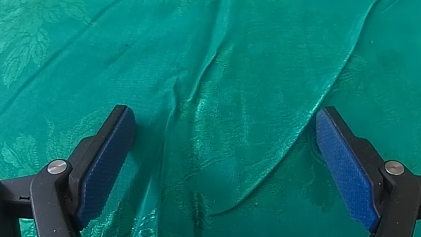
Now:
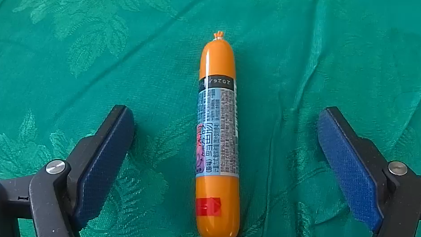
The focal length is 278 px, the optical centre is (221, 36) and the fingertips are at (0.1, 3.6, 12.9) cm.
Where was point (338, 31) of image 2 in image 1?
[242, 19]
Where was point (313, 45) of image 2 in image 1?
[214, 35]
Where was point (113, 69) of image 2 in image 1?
[36, 77]
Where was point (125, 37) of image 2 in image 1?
[46, 46]
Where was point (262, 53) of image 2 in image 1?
[162, 49]
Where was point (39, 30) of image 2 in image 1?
out of view
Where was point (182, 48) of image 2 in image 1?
[92, 52]
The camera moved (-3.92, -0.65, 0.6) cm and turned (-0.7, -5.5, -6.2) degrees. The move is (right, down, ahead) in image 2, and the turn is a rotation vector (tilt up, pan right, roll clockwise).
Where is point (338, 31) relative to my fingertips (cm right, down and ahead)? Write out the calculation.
Match in image 1: (242, 19)
Lens distortion: too large to triangulate
Depth by eye ≈ 15.0 cm
Right of the camera ≈ 6.7 cm
Down from the camera ≈ -0.3 cm
From the fingertips = (right, down, depth) - fingertips = (6.7, -0.3, 15.0) - (0.1, 3.6, 12.9) = (6.6, -3.9, 2.1) cm
Would closing now pinch that exact spot? no
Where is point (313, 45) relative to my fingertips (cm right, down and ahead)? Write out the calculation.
Match in image 1: (214, 35)
Lens distortion: small
Corrected for the turn = (214, 35) rotated by (0.7, 5.5, 6.2) degrees = (241, 32)
Shift in x = 241 - 313 = -72 px
Pixels from centre = 241 - 221 = 20 px
Depth = (focal length × move right - pixels from centre × move ahead) / shift = (278 × (-3.92) - 20 × 0.6) / (-72) = (-1089.76 - 12) / (-72) = -1101.76 / (-72) = 15.3 cm
Right of the camera ≈ 5.3 cm
Down from the camera ≈ 0.5 cm
From the fingertips = (right, down, depth) - fingertips = (5.3, 0.5, 15.3) - (0.1, 3.6, 12.9) = (5.2, -3.1, 2.4) cm
Would closing now pinch that exact spot? no
